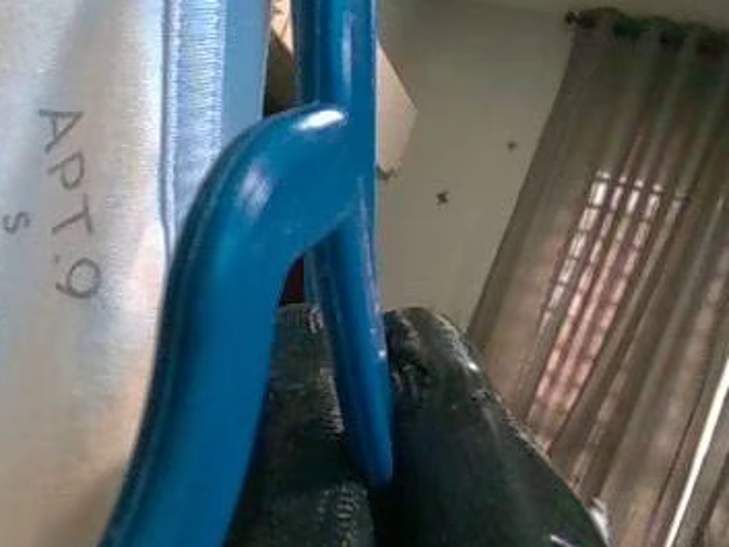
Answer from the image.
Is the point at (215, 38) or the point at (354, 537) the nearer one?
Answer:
point at (354, 537)
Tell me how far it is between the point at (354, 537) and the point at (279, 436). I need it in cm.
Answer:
1
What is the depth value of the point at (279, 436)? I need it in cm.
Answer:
7
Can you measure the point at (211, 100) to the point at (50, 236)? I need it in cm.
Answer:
4
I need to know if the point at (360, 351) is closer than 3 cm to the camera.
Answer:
no
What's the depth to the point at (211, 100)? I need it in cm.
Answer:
11
